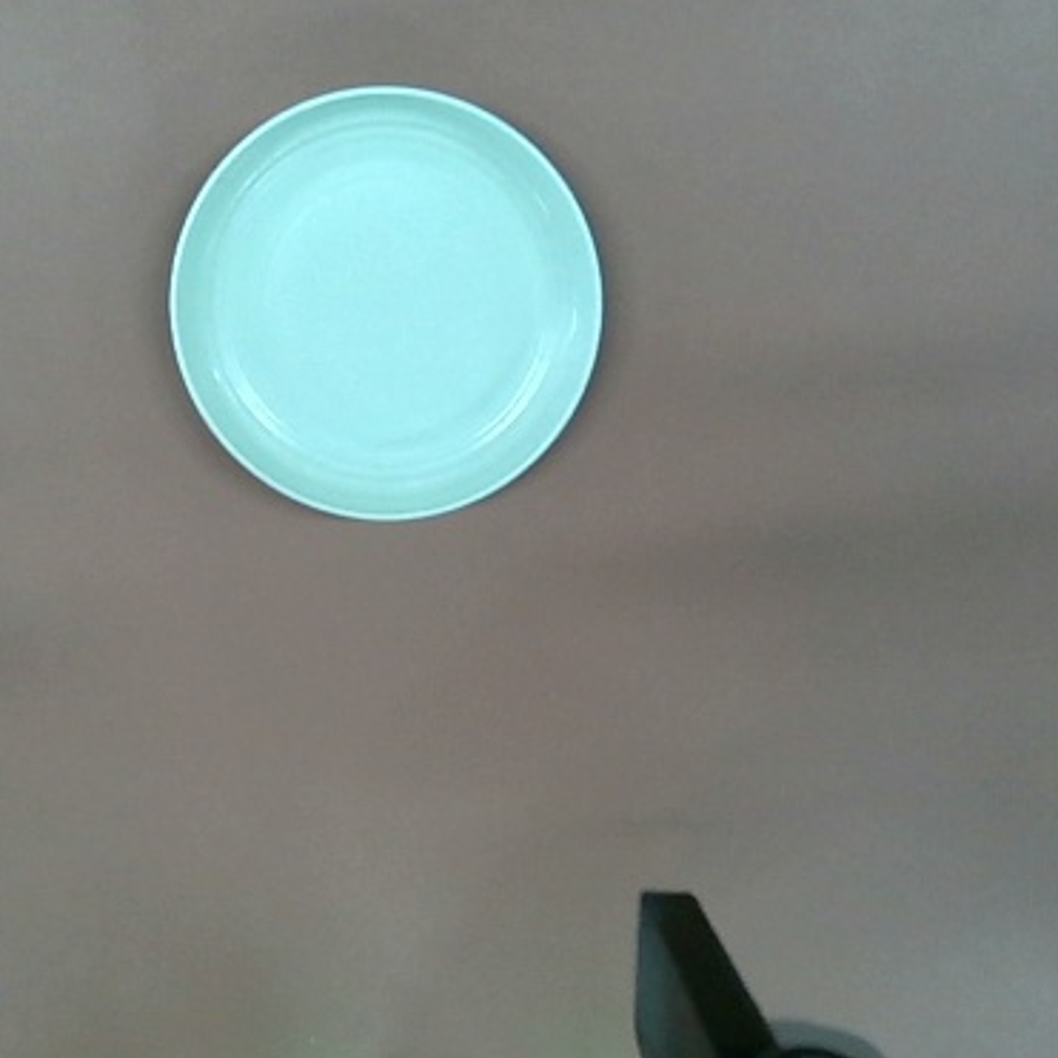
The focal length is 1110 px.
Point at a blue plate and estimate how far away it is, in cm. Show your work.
Location: (386, 269)
Edge pixels: (172, 303), (600, 303)
Span in pixels = 600 - 172 = 428 px
Actual span ≈ 19.8 cm
Depth = focal length * actual span / span in pixels = 1110 * 19.8 / 428 = 51.4 cm
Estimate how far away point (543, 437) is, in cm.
53.0
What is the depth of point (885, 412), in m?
0.550
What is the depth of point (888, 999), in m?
0.660
